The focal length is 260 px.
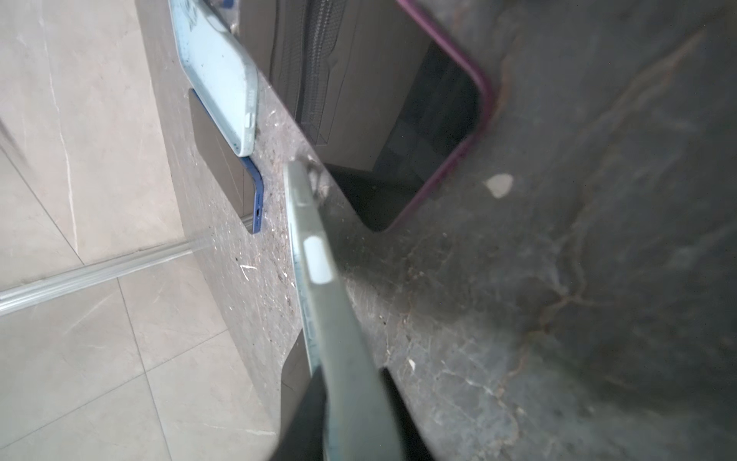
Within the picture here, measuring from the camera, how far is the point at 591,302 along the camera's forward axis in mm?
71

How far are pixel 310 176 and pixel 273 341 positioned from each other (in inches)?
9.84

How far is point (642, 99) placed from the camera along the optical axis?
55 mm

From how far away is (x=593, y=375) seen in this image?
7.5 centimetres

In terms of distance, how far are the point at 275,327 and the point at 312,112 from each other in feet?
0.828

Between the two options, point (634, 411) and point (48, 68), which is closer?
point (634, 411)

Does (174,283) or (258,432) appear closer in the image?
(258,432)

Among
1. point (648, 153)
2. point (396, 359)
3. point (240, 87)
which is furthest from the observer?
point (240, 87)

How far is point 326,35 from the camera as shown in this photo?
11.3 centimetres

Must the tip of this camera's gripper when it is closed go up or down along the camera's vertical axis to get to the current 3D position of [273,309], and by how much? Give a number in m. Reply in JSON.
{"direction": "down", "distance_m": 0.035}

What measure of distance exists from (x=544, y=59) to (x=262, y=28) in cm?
15.0

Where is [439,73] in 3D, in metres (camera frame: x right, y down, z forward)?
(0.026, -0.045, 0.078)

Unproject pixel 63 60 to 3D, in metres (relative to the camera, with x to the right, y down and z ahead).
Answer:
(-0.447, -0.249, 0.399)

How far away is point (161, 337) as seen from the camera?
0.640 m

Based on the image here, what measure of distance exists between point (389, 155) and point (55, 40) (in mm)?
584

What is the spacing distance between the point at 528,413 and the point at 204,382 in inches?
28.28

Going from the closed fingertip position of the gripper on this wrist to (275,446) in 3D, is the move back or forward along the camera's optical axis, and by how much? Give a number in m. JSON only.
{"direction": "back", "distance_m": 0.035}

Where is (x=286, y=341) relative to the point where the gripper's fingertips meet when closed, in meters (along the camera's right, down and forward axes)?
(-0.074, 0.067, 0.198)

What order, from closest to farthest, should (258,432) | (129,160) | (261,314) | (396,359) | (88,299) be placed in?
(396,359) → (261,314) → (129,160) → (258,432) → (88,299)

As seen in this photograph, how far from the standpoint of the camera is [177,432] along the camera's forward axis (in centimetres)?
54.6

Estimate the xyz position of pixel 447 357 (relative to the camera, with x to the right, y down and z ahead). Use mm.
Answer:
(43, 54, 116)

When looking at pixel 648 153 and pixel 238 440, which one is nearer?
pixel 648 153

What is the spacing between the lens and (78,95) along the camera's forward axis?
1.433 ft

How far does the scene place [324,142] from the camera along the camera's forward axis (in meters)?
0.136

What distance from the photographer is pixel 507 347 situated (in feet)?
0.306

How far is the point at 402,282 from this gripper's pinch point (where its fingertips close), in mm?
48

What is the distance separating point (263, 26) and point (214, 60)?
0.099 metres
